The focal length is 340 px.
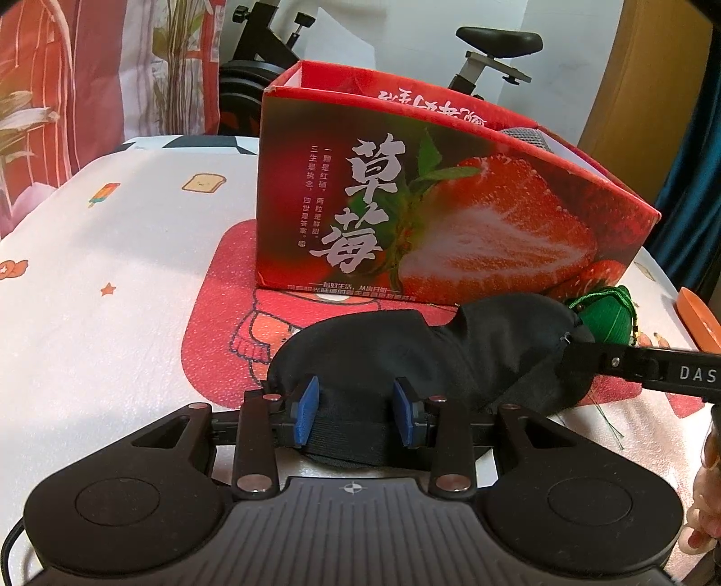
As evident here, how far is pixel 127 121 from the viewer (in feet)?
1.230

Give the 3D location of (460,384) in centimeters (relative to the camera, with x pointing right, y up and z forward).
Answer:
(5.5, -4.2, 16.7)

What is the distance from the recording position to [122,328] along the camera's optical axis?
17.0 centimetres

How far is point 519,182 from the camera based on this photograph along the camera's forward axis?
0.171 m

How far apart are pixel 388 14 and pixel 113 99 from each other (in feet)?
3.118

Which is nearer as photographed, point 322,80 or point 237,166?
point 322,80

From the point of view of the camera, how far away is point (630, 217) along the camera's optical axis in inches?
7.36

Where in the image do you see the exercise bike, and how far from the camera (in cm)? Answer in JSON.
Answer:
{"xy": [496, 50], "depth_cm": 65.2}

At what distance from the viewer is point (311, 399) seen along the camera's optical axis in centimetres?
12.3

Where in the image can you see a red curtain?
[68,90]

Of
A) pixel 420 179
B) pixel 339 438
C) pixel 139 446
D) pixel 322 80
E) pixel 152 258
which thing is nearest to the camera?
pixel 139 446

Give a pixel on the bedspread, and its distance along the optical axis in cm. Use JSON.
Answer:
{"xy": [113, 271], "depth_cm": 20.0}

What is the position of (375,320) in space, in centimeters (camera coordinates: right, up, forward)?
(1.0, -0.9, 17.3)

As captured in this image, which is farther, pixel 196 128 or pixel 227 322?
pixel 196 128

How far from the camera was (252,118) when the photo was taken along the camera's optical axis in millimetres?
801

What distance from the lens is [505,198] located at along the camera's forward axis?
0.178 m

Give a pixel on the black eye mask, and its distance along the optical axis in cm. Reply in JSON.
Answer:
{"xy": [406, 347], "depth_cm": 16.4}

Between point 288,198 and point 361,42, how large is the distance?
1.017 m

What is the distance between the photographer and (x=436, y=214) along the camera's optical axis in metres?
0.185

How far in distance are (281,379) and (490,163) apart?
157 millimetres

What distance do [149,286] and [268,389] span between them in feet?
0.384
